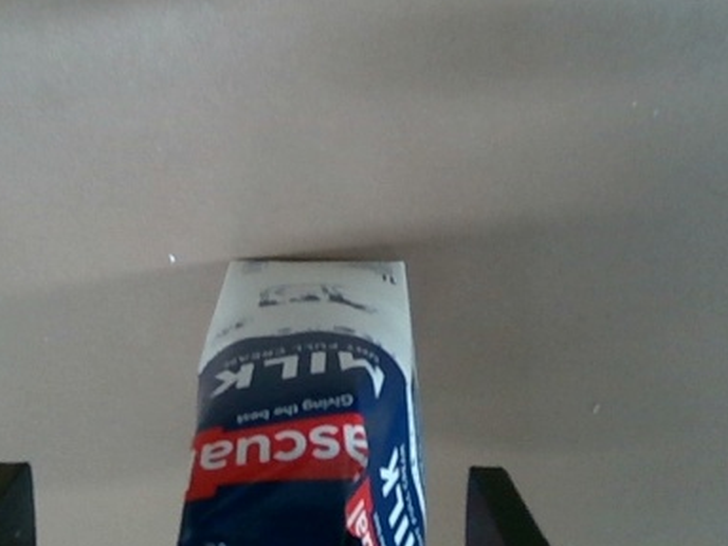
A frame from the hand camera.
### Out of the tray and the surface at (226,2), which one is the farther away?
Not in this picture.

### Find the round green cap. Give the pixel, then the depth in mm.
No round green cap visible.

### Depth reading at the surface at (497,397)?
339 millimeters.

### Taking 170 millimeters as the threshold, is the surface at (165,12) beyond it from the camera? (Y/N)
Y.

